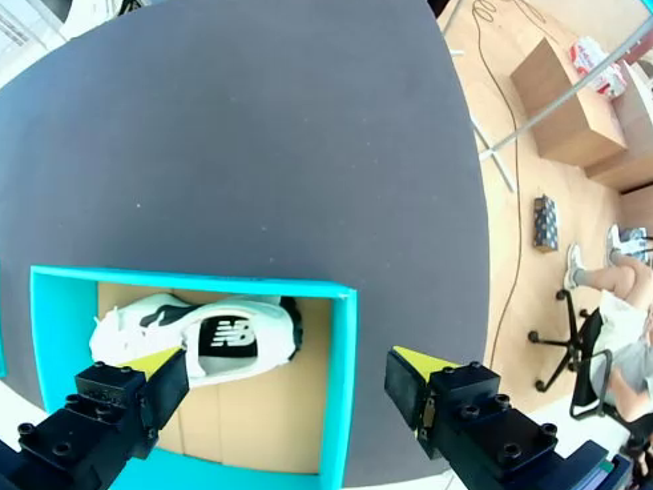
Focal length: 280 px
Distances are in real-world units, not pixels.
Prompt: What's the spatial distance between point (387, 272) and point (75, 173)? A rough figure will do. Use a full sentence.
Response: distance from point (387, 272) to point (75, 173) is roughly 553 millimeters

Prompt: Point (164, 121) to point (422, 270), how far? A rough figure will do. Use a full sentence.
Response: The 3D distance between point (164, 121) and point (422, 270) comes to 448 millimeters.

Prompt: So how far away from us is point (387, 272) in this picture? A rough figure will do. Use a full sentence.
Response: The scene depth at point (387, 272) is 360 millimeters.

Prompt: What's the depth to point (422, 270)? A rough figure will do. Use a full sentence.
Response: From the viewpoint of this photo, point (422, 270) is 364 millimeters away.

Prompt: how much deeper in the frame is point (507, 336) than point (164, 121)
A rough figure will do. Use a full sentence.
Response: Relative to point (164, 121), point (507, 336) is further back by 768 millimeters.

